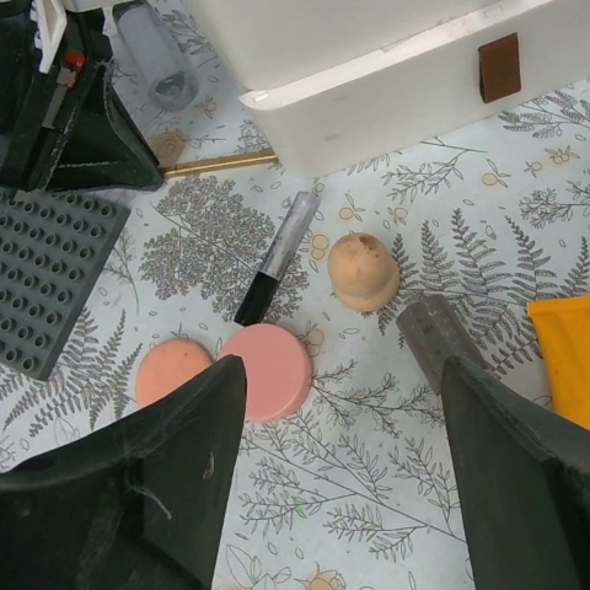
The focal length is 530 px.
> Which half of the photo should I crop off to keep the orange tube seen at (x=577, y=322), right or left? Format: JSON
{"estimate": "left"}
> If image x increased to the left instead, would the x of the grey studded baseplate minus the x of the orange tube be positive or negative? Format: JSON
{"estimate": "positive"}
